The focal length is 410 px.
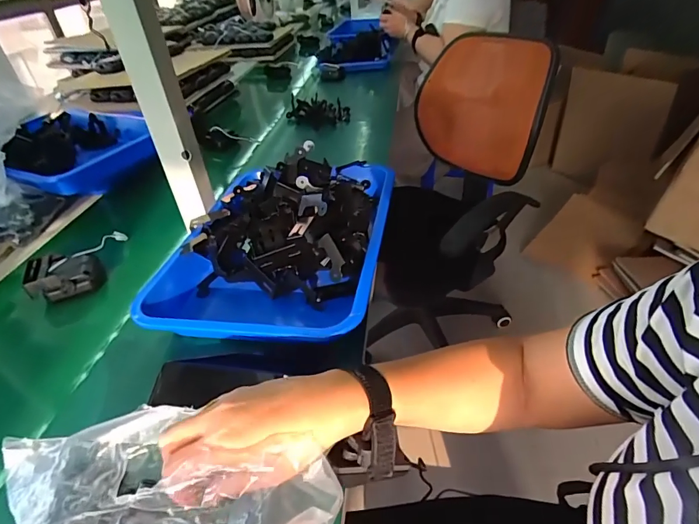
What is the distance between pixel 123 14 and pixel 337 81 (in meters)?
0.872

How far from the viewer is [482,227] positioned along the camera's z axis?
0.881 metres

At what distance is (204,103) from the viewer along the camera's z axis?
44.76 inches

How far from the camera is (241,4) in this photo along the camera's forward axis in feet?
7.070

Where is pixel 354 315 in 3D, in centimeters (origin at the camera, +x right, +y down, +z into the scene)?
(0.5, 5.3, 40.6)

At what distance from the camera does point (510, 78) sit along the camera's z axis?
1.190 metres

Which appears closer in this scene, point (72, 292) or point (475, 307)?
point (72, 292)

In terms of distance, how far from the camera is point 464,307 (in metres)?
1.356

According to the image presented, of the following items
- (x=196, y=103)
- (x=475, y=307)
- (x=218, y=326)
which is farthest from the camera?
(x=475, y=307)

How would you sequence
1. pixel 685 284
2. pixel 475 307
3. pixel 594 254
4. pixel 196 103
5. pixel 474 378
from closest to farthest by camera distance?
pixel 685 284, pixel 474 378, pixel 196 103, pixel 475 307, pixel 594 254

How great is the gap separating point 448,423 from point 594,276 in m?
1.420

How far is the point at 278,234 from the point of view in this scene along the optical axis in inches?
20.74

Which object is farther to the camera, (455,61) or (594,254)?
(594,254)

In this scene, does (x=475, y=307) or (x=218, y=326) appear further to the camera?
(x=475, y=307)

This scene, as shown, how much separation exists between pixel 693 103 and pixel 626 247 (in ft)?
2.062

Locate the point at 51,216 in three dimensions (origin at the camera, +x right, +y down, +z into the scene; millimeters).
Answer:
(-515, -78, 708)

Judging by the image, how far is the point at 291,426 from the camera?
0.921 feet

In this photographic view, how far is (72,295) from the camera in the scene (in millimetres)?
548

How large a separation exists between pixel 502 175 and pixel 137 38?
917 millimetres

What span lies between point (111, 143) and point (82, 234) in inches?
9.09

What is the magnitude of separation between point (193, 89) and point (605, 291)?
1.529 metres

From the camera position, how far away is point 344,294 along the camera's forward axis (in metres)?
0.498

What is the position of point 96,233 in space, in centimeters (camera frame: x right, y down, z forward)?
(-49.8, -5.6, 80.6)
